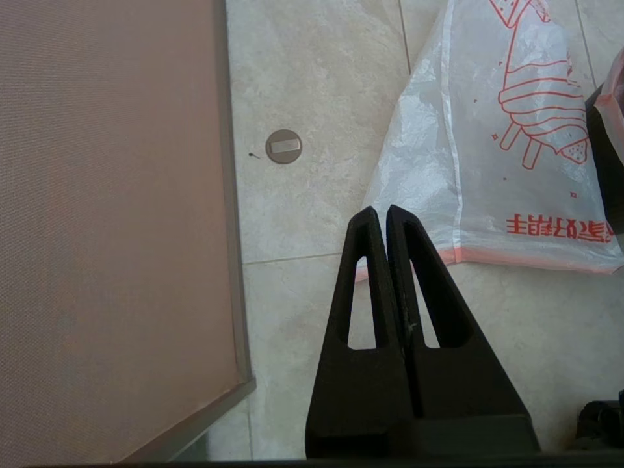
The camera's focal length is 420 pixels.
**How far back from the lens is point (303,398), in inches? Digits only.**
24.6

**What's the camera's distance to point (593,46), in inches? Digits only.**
28.1

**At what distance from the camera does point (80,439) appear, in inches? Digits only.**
11.7

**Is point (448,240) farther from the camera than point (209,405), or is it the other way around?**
point (448,240)

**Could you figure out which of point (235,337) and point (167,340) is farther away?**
point (235,337)

